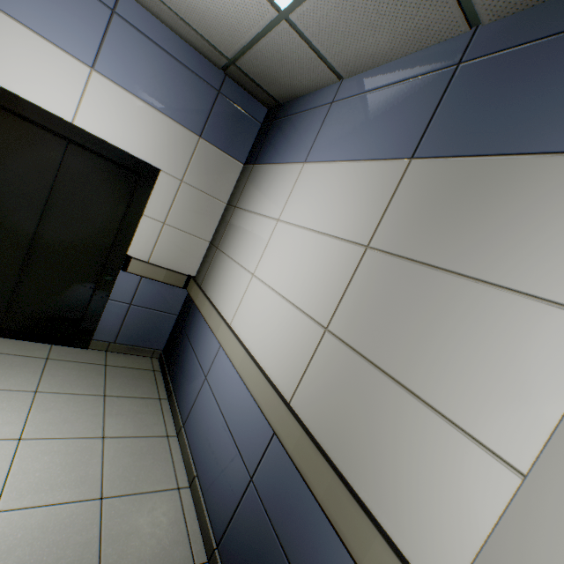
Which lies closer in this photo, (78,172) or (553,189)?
(553,189)

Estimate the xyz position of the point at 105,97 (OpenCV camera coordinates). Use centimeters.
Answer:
(-159, -166, 254)

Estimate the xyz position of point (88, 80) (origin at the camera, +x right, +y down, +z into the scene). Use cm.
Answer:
(-168, -175, 245)

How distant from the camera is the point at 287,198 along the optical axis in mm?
2309

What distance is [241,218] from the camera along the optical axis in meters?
2.92

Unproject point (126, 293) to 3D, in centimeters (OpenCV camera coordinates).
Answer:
(-174, 12, 315)

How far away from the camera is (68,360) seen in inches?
111

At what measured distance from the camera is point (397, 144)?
1.57m

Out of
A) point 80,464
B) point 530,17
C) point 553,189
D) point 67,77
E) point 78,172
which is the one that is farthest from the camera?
point 78,172

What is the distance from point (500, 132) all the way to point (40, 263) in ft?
12.1

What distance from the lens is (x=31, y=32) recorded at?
86.6 inches

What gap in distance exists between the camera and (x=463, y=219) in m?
1.16

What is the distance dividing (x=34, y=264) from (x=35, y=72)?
5.43 ft

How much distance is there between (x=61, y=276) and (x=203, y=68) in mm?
2555

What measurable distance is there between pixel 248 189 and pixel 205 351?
5.61ft

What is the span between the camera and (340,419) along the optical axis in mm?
1325

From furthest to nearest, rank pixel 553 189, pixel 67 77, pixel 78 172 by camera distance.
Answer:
pixel 78 172 > pixel 67 77 > pixel 553 189

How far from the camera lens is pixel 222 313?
2.60m

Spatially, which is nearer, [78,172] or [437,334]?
[437,334]

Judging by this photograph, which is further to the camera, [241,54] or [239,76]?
[239,76]

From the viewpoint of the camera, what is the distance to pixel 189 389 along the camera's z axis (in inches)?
105

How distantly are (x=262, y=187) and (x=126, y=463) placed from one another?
8.35ft

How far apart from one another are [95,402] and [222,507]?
1484mm
